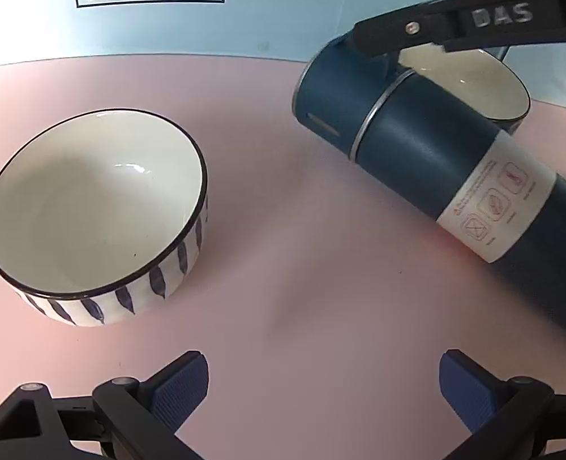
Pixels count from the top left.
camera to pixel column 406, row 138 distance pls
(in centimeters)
Approximately 19.0 centimeters.
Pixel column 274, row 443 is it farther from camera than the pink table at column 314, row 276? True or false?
false
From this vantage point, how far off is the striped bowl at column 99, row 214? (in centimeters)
21.4 centimeters.
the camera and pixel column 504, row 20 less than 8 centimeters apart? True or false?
false
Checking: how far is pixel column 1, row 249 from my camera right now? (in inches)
Looks like 6.3 inches.
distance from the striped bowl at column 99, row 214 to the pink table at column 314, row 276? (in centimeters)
Approximately 12.0 centimeters.
